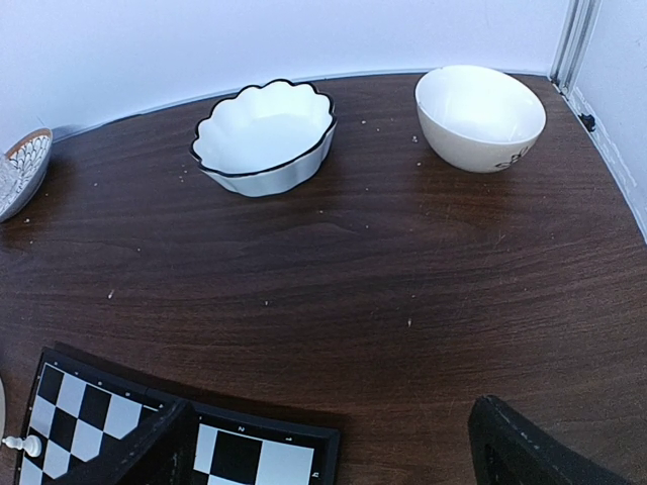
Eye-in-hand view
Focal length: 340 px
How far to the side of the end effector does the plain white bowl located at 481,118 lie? 15.0 centimetres right, roughly.
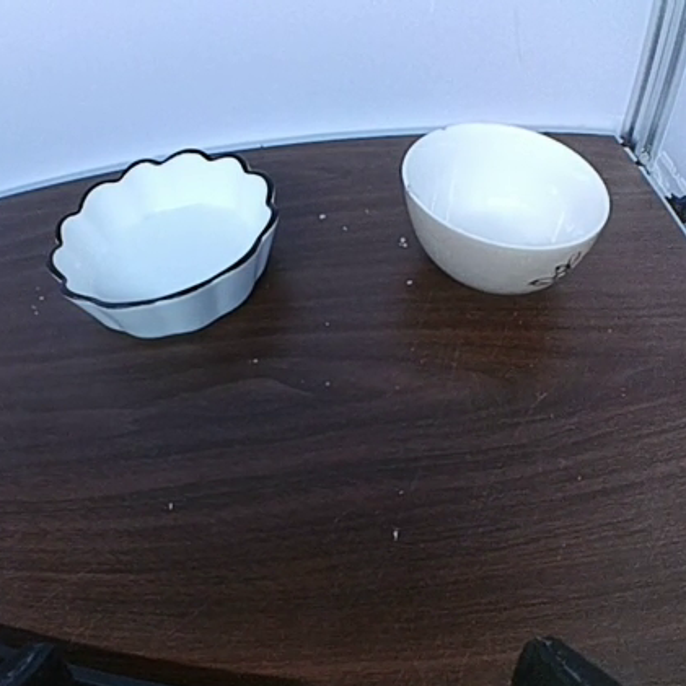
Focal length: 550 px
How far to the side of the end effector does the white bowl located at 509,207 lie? 13.7 centimetres right, roughly.
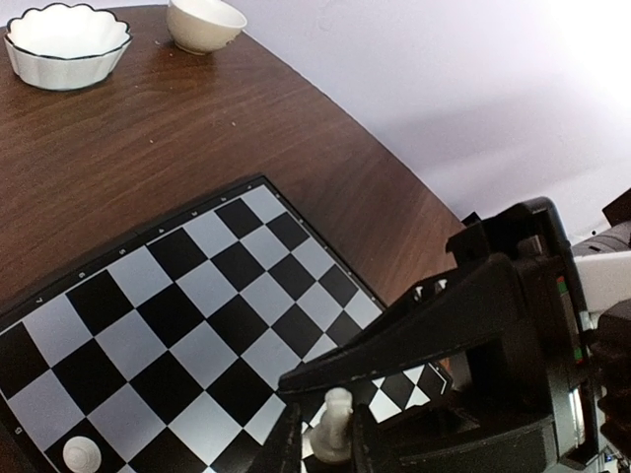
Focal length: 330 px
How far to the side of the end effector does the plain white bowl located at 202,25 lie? 15.6 centimetres left, roughly.
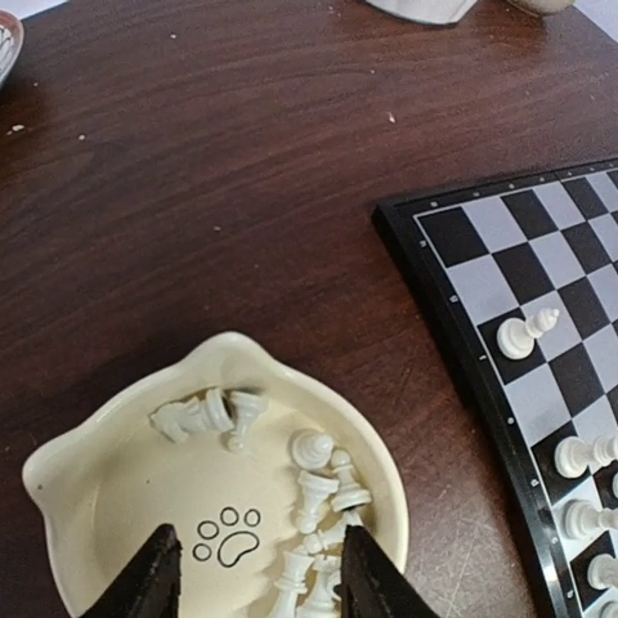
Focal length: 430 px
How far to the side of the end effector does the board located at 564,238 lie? 18.0 centimetres right, roughly.
